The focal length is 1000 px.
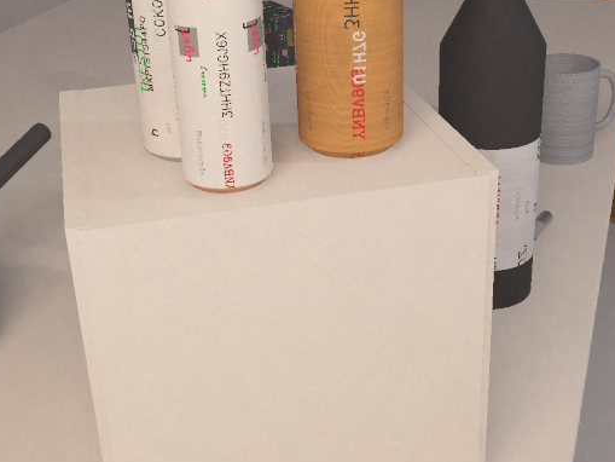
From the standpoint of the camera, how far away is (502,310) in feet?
2.977

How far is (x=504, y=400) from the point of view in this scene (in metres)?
0.787

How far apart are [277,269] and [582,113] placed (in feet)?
2.282

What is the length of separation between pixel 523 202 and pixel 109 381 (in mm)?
431

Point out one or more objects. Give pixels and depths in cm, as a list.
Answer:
- jar (348, 27): 57.4 cm
- bottle (499, 107): 82.3 cm
- can (219, 64): 53.9 cm

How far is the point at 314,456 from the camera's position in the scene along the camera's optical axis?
645 millimetres

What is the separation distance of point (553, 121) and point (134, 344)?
73.5cm

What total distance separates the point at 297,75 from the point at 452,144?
0.106 meters

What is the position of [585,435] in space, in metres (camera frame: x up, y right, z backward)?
(-0.360, 0.488, -1.778)

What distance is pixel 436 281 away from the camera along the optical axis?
0.609 meters

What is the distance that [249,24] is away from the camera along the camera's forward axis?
538mm

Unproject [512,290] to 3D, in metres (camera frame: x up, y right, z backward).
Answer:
(-0.054, 0.184, -0.906)

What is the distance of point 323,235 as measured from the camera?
1.893 feet

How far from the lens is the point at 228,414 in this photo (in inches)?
24.23

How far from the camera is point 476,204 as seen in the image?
592 mm
